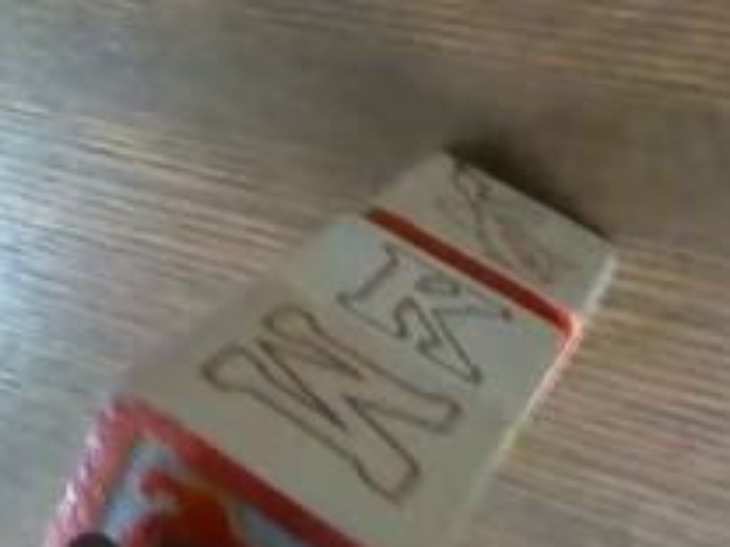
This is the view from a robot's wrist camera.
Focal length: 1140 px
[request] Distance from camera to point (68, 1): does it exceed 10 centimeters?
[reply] yes
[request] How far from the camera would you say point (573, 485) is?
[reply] 18.3 centimeters
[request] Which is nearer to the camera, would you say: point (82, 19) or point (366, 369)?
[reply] point (366, 369)
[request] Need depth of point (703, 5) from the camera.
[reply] 15.6 centimeters
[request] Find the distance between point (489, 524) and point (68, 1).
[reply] 10.9 centimeters
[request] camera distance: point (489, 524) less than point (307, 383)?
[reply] no
